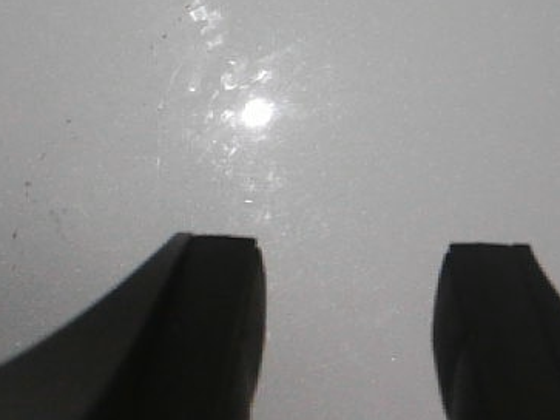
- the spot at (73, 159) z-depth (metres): 0.309
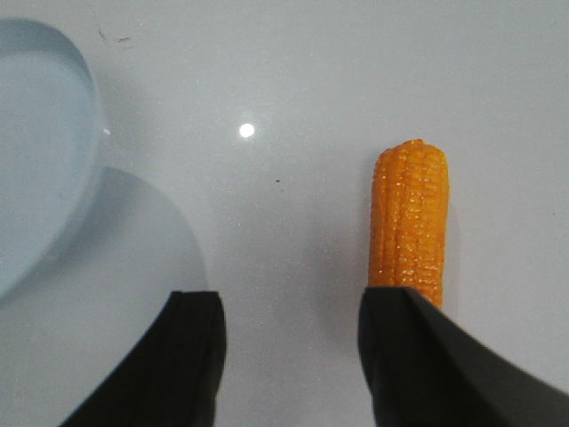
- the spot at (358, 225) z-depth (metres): 0.286
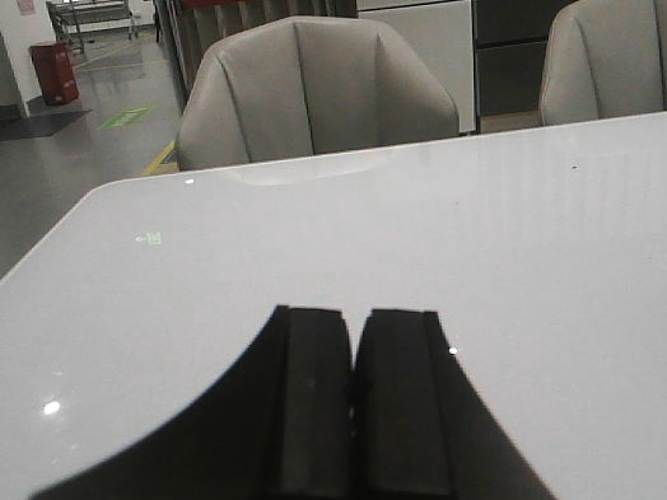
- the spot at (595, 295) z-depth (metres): 0.471
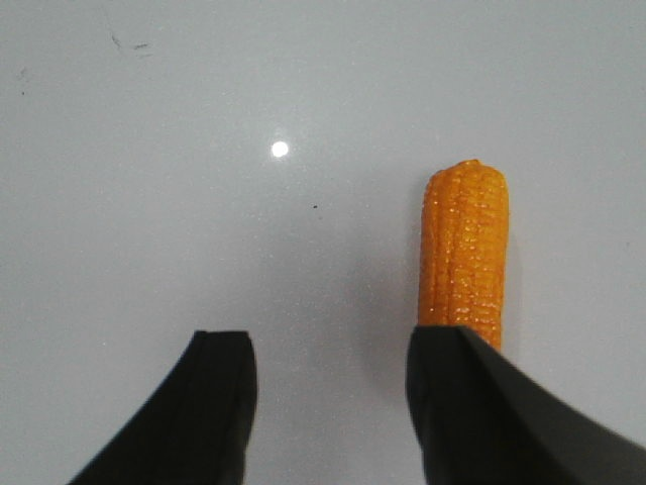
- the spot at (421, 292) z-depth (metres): 0.252
